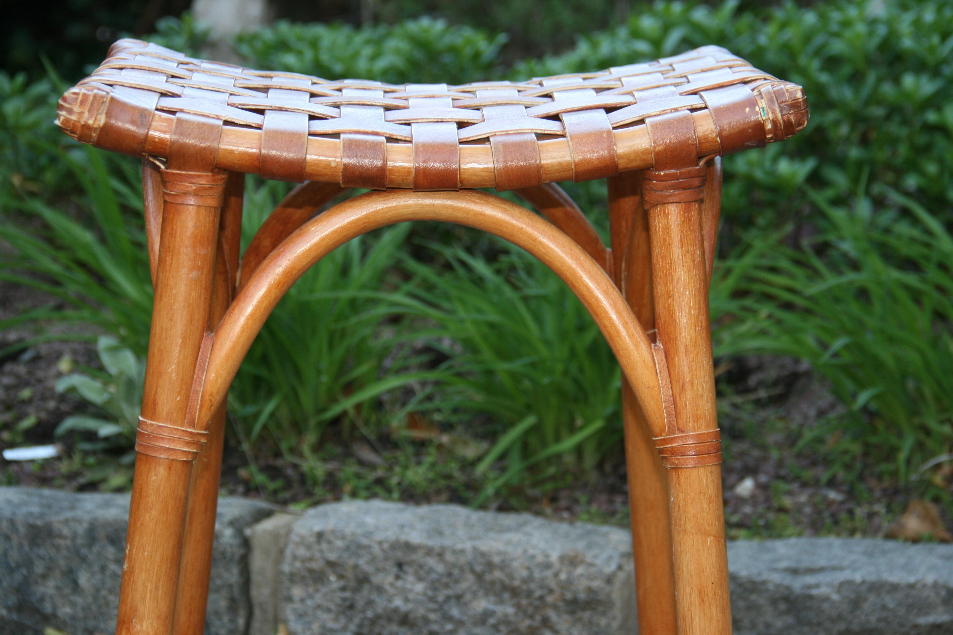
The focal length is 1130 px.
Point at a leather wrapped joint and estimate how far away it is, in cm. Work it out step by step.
Pixel: (169, 441)
Opposite edges: (135, 436), (204, 445)
Size in the image = √((204 - 135)² + (445 - 436)²) = 70 px
True size ≈ 4.2 cm
Depth = focal length × true size / size in the image = 1130 × 4.2 / 70 = 67.8 cm
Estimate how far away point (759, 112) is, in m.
0.675
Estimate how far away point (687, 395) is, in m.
0.700
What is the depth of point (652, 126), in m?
0.672
